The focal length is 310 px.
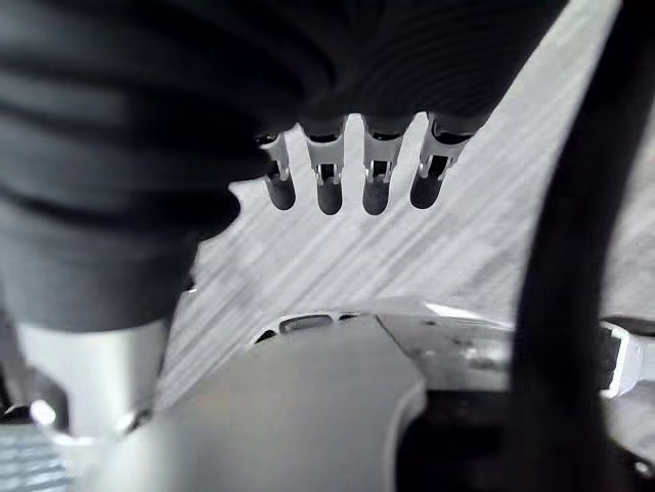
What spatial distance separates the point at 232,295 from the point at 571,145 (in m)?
1.118

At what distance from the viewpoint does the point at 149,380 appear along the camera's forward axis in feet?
0.367

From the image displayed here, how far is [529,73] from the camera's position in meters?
0.718

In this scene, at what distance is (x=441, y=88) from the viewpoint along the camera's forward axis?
0.244 feet

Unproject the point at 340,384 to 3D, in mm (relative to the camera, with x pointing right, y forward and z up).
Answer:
(6, 85, -35)

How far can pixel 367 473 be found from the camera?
63 mm

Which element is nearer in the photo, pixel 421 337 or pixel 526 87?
pixel 421 337

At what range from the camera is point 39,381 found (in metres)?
0.099

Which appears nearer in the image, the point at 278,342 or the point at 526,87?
the point at 278,342

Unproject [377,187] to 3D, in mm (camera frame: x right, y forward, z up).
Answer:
(31, 167, 38)

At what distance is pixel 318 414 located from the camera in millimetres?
78

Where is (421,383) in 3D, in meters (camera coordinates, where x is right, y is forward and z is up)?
(0.027, 0.082, -0.033)

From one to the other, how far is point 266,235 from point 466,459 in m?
0.999

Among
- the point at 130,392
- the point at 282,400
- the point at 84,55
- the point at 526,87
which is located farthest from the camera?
the point at 526,87

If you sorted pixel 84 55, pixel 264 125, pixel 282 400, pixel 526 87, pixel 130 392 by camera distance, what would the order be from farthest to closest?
pixel 526 87
pixel 130 392
pixel 282 400
pixel 264 125
pixel 84 55

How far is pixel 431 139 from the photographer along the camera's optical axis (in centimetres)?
12.2

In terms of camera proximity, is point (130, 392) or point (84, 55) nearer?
point (84, 55)

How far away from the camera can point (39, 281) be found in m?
0.067

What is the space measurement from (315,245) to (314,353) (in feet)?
2.842

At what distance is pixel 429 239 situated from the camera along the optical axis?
0.820 meters

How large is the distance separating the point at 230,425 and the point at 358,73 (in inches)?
3.54

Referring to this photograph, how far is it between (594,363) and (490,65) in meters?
0.072
